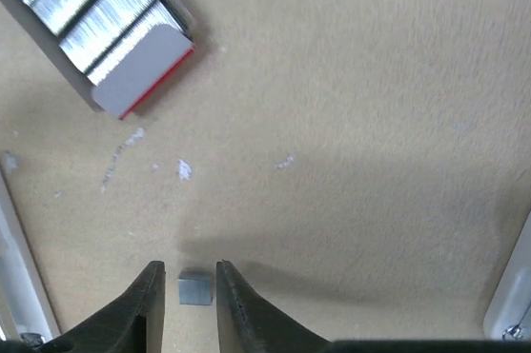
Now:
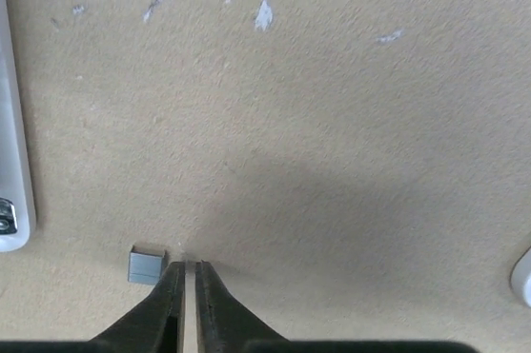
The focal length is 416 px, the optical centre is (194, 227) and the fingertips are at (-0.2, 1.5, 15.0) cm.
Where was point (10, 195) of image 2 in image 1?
[37, 328]
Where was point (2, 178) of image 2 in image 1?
[29, 318]
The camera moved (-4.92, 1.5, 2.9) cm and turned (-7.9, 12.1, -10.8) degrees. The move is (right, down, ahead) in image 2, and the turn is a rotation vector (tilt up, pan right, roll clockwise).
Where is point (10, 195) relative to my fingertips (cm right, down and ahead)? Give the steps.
Match in image 1: (37, 328)
Lens distortion: small
Without the rotation = (37, 328) rotated by (7.9, -12.1, 10.8) degrees = (-82, 234)
Parallax in x = -82 - 10 = -92 px
Pixels from centre = -82 - 194 = -276 px
Depth = (focal length * move right - pixels from centre * move ahead) / parallax = (416 * (-4.92) - (-276) * 2.9) / (-92) = (-2046.72 - (-800.4)) / (-92) = -1246.32 / (-92) = 13.5 cm
Right of the camera = (x - centre x) * depth / focal length = (10 - 194) * 13.5 / 416 = -6.0 cm
Down from the camera = (y - centre y) * depth / focal length = (195 - 227) * 13.5 / 416 = -1.0 cm
From the fingertips = (right, down, depth) - fingertips = (-6.0, -1.0, 13.5) - (-0.2, 1.5, 15.0) = (-5.8, -2.5, -1.5) cm
Between the fingers? no
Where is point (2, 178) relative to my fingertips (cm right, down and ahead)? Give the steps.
Match in image 1: (29, 318)
Lens distortion: small
Without the rotation = (29, 318) rotated by (7.9, -12.1, 10.8) degrees = (-90, 222)
Parallax in x = -90 - 2 = -92 px
Pixels from centre = -90 - 194 = -284 px
Depth = (focal length * move right - pixels from centre * move ahead) / parallax = (416 * (-4.92) - (-284) * 2.9) / (-92) = (-2046.72 - (-823.6)) / (-92) = -1223.12 / (-92) = 13.3 cm
Right of the camera = (x - centre x) * depth / focal length = (2 - 194) * 13.3 / 416 = -6.1 cm
Down from the camera = (y - centre y) * depth / focal length = (178 - 227) * 13.3 / 416 = -1.6 cm
From the fingertips = (right, down, depth) - fingertips = (-6.1, -1.6, 13.3) - (-0.2, 1.5, 15.0) = (-5.9, -3.1, -1.7) cm
Between the fingers? no
